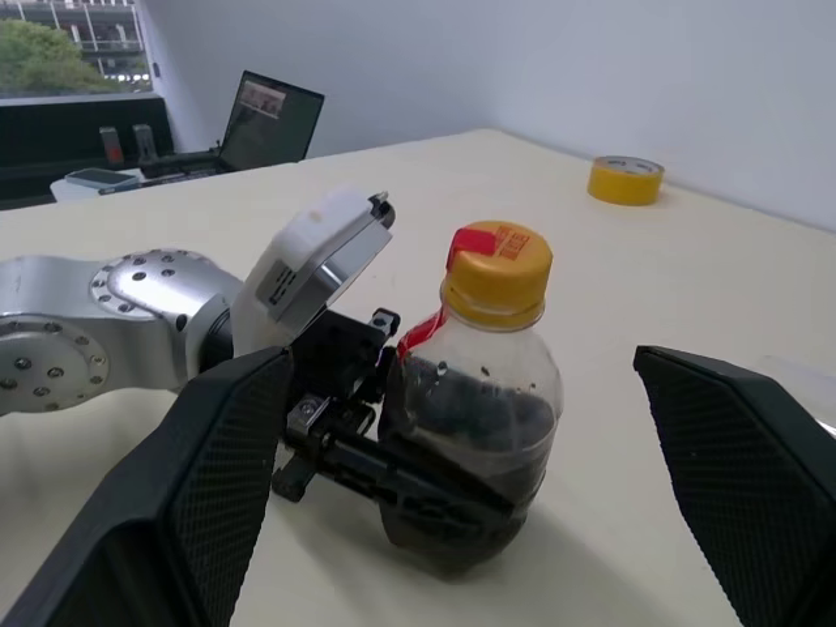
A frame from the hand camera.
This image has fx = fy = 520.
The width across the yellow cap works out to 32 mm.
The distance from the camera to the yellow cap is 154 mm.
